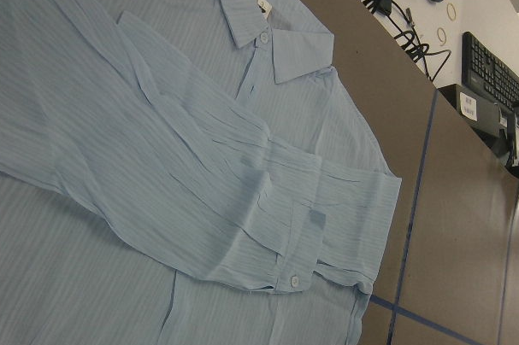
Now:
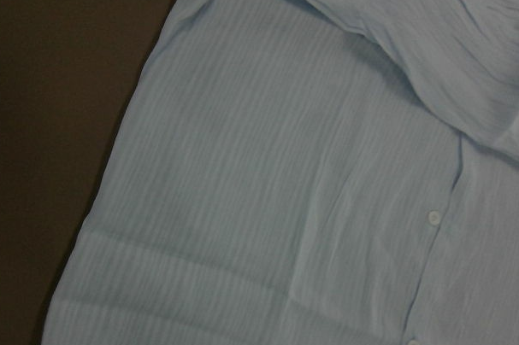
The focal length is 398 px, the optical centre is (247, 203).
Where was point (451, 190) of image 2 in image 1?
[161, 328]
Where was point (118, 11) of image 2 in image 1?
out of view
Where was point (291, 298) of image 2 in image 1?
out of view
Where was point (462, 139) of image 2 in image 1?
[177, 275]
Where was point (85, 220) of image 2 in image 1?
out of view
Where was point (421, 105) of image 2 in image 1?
[132, 249]
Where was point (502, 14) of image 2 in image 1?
[228, 150]
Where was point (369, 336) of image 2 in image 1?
out of view
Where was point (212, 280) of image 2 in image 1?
out of view
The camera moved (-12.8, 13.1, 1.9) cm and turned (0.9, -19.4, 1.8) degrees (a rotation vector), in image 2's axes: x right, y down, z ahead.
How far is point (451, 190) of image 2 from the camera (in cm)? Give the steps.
Match in image 1: (161, 328)
Lens distortion: small
With the camera's turn undone = (161, 328) rotated by (-0.9, 19.4, -1.8) degrees = (301, 334)
Disparity in x = 301 - 451 = -150 px
Pixels from centre = 301 - 247 = 54 px
Depth = (focal length * move right - pixels from centre * move ahead) / disparity = (398 * (-12.8) - 54 * 1.9) / (-150) = (-5094.4 - 102.6) / (-150) = -5197 / (-150) = 34.6 cm
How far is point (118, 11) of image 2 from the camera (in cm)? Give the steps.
Match in image 1: out of view, so can't triangulate
Estimated depth: about 26.2 cm
